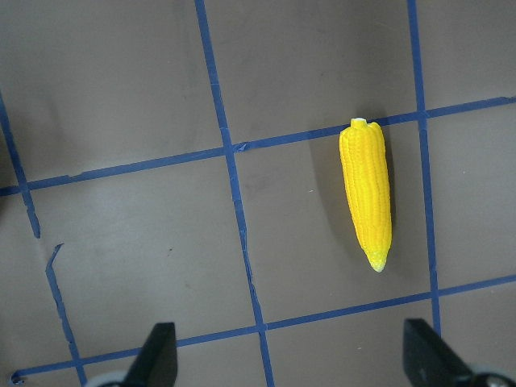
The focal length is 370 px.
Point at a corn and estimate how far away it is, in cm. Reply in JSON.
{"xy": [360, 141], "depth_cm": 41.3}
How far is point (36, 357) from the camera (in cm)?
49.3
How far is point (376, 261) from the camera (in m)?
0.46
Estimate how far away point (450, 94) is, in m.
0.45
